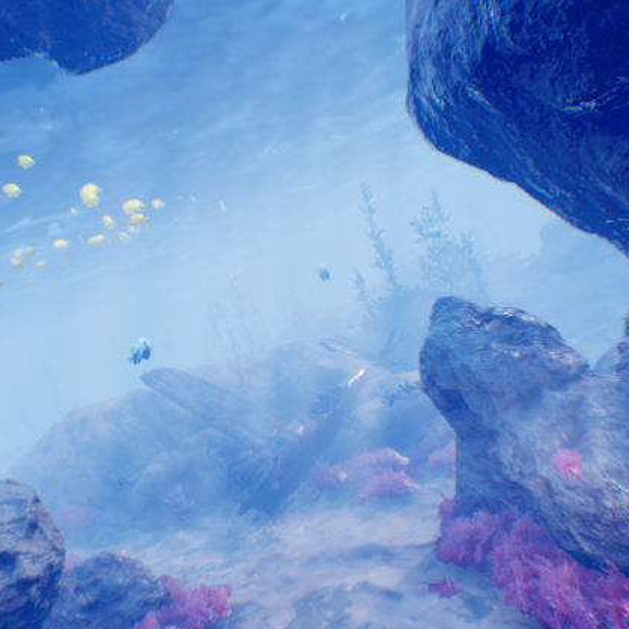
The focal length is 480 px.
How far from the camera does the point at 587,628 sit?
5.36m

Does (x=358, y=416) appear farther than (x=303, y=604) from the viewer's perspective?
Yes

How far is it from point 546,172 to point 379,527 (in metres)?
7.43

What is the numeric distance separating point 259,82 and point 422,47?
12913mm

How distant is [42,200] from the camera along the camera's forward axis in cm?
2066

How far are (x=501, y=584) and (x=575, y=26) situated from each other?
6.28m

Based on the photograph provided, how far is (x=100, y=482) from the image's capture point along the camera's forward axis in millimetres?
15653

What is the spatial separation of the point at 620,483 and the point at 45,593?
745cm

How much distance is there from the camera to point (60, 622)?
6.92 metres

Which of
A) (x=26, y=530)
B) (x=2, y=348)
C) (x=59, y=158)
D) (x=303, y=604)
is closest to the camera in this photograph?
(x=26, y=530)

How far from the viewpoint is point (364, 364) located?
63.3 ft

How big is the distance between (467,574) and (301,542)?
4.60 meters

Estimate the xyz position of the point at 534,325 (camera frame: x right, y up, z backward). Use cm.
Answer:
(345, -21, -829)

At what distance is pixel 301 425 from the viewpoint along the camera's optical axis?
1471 centimetres

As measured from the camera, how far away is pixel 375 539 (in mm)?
9749

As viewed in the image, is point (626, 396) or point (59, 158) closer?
point (626, 396)

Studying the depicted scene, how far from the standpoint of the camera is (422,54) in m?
7.38

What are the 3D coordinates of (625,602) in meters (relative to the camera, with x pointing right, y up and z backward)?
(3.23, -3.07, -5.47)

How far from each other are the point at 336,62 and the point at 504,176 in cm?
1405

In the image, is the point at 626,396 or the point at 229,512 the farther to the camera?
the point at 229,512

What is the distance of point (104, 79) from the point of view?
14115 mm

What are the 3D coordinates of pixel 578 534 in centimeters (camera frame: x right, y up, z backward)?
(301, -258, -596)

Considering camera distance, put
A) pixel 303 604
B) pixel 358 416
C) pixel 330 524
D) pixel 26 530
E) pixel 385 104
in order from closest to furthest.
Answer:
pixel 26 530, pixel 303 604, pixel 330 524, pixel 358 416, pixel 385 104
